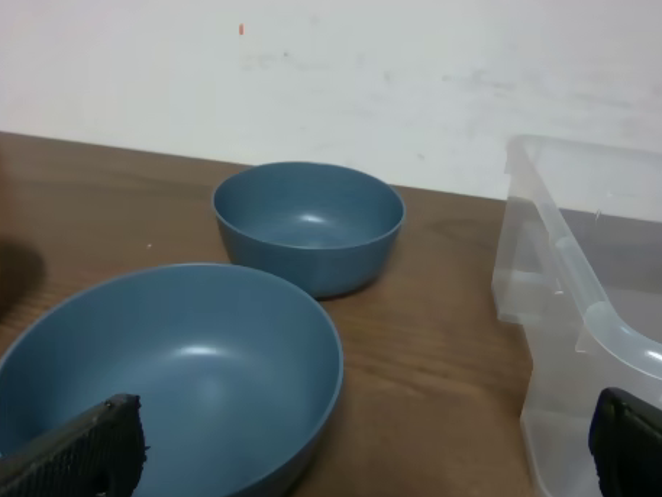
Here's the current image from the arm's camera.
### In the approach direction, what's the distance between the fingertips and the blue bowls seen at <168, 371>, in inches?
6 in.

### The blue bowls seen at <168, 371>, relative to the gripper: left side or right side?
Left.

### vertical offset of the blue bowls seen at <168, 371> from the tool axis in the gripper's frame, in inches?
Down by 5 in.

